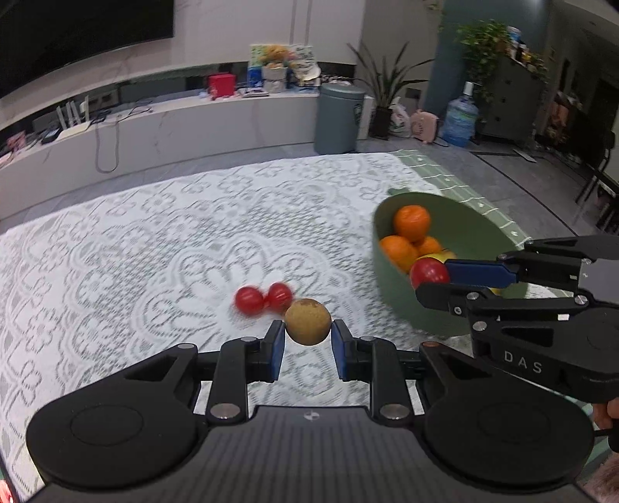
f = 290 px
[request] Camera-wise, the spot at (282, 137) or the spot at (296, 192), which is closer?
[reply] The spot at (296, 192).
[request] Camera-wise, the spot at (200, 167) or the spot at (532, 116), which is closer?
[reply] The spot at (200, 167).
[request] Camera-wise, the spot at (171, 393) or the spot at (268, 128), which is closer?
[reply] The spot at (171, 393).
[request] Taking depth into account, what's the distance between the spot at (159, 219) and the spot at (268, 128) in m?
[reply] It's about 1.30 metres.
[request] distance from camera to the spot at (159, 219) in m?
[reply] It's roughly 0.40 metres from the lens.
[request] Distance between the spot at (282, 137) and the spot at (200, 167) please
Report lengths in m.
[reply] Roughly 0.51 metres.
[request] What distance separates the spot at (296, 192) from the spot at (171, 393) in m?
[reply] Somewhere around 0.44 metres.
